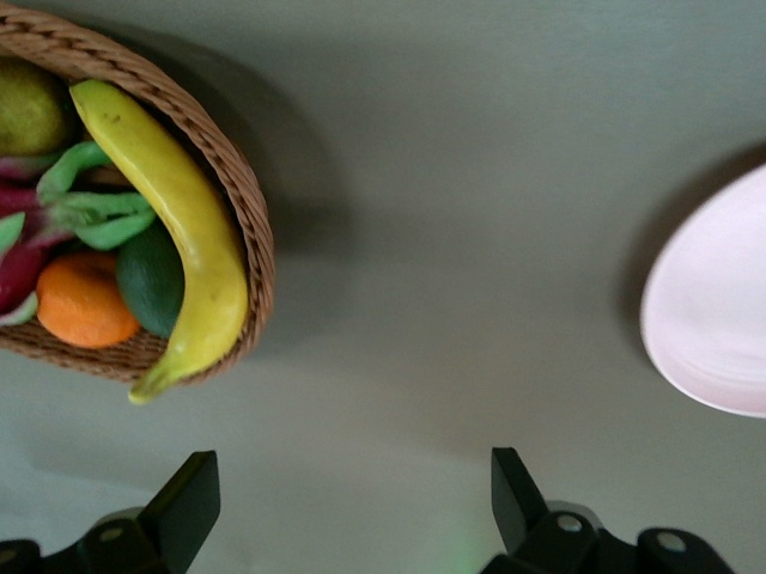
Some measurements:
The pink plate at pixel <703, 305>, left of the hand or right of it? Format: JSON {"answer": "right"}
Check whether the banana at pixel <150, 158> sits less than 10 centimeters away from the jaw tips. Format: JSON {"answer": false}
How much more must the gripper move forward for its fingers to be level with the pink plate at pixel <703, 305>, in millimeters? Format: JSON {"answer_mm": 154}
